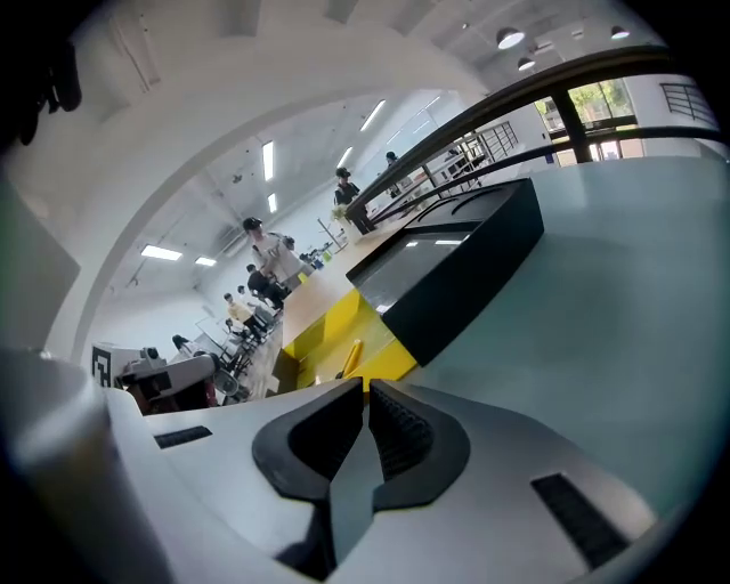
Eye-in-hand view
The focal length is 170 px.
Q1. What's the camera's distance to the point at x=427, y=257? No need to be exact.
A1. Approximately 19 centimeters.

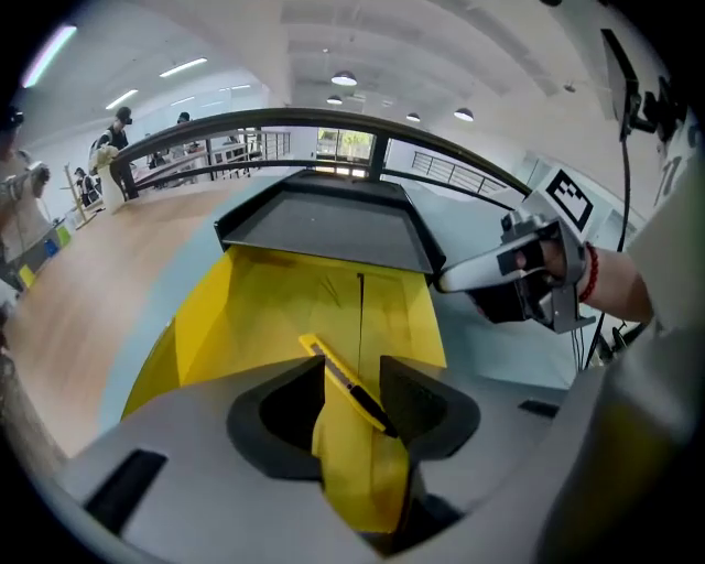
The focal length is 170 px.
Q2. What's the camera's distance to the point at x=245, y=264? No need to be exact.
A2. Approximately 17 centimeters.

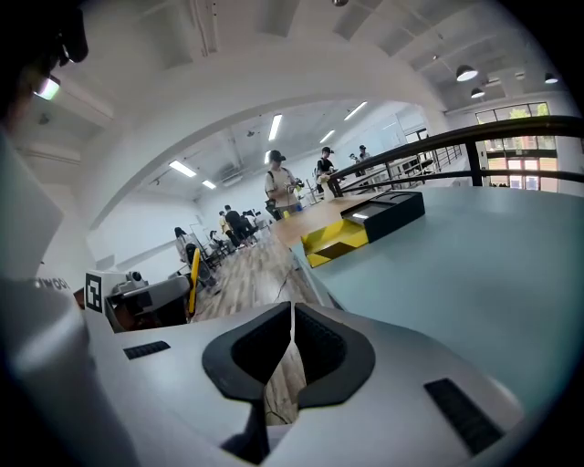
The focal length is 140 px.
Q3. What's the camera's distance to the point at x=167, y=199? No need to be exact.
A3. Approximately 346 centimeters.

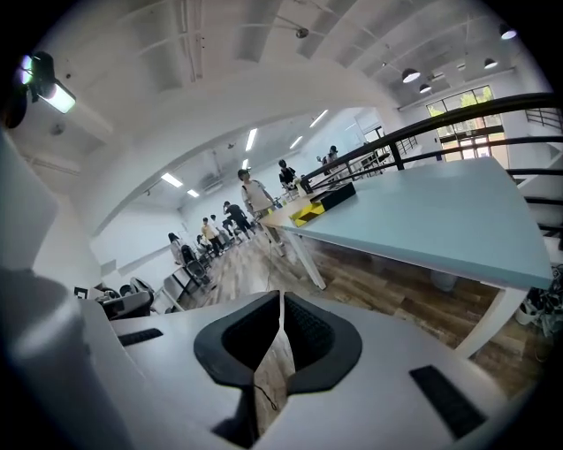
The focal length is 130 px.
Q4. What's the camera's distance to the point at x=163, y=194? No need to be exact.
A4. Approximately 368 centimeters.

